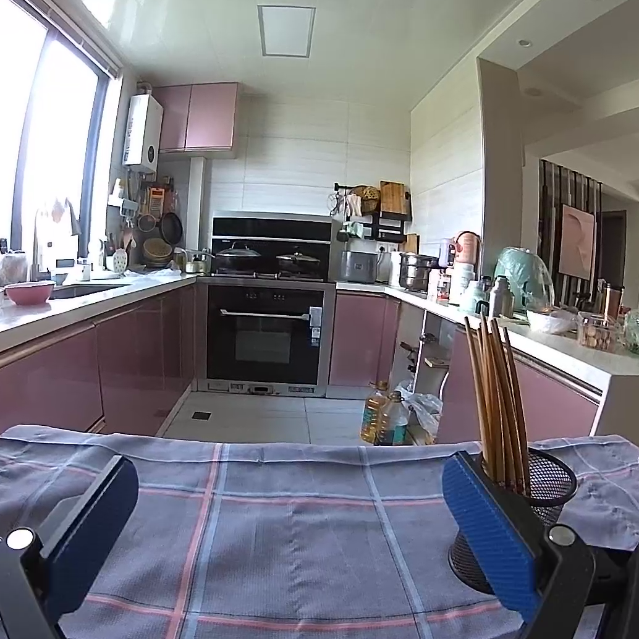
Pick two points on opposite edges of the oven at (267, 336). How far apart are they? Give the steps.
Actual size ≈ 84.6 cm
Edge pixels: (203, 333), (330, 340)
Apparent size = √((330 - 203)² + (340 - 333)²) = 127 px
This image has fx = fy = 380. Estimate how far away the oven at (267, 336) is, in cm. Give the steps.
Distance = focal length · actual size / apparent size = 380 · 84.6 / 127 = 253.1 cm
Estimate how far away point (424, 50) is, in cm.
163.5
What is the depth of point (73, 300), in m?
1.065
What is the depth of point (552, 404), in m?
0.768
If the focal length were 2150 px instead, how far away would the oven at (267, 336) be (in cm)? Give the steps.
Distance = focal length · actual size / apparent size = 2150 · 84.6 / 127 = 1432.2 cm
